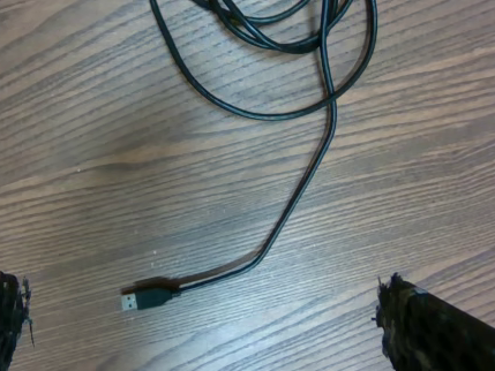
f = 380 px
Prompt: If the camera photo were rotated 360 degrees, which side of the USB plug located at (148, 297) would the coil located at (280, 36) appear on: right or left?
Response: Right.

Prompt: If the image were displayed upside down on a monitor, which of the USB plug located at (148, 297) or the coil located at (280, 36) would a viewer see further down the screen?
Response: The coil.

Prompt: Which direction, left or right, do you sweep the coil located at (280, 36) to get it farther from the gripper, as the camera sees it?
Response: Right.

